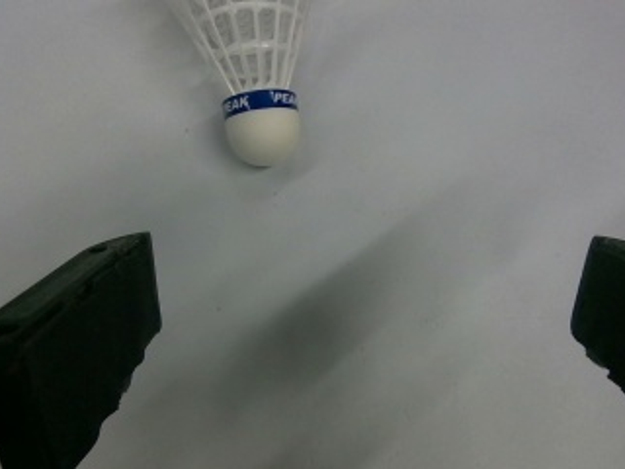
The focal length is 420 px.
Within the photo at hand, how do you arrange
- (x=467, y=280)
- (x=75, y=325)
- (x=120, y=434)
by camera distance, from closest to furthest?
(x=75, y=325) < (x=120, y=434) < (x=467, y=280)

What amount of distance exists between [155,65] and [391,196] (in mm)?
102

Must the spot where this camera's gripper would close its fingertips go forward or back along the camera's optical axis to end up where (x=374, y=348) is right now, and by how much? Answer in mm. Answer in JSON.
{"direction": "forward", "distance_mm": 35}

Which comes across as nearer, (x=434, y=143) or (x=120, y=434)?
(x=120, y=434)

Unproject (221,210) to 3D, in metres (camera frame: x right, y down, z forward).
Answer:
(-0.032, -0.009, 0.151)

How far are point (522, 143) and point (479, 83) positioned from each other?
0.03 m

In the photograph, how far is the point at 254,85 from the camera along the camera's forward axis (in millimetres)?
135

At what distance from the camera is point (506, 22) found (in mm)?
180

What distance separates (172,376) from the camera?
13.9 cm

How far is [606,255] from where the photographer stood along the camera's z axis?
7.7 centimetres

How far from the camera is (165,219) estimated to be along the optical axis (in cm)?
14.9

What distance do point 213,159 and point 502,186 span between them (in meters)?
0.11

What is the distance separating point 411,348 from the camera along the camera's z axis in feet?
0.49

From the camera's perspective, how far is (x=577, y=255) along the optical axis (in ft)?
0.53

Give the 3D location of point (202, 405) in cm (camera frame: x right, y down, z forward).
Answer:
(-3.6, 5.6, 13.8)

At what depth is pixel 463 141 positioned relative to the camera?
0.546 feet

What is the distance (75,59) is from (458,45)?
0.15m

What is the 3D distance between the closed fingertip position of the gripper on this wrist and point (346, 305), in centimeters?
4.2

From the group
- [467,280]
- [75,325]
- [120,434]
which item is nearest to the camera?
[75,325]

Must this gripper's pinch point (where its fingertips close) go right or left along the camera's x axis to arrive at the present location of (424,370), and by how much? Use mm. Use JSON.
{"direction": "right", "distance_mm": 26}

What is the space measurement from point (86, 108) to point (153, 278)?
0.10 m

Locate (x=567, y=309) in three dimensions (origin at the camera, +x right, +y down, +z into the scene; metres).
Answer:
(0.097, 0.029, 0.157)

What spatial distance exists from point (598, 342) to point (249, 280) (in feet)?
0.34

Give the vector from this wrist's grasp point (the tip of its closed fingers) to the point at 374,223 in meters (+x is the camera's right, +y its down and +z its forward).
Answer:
(0.009, -0.010, 0.044)

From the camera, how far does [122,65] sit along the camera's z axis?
0.16 m

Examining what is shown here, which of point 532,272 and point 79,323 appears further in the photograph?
point 532,272
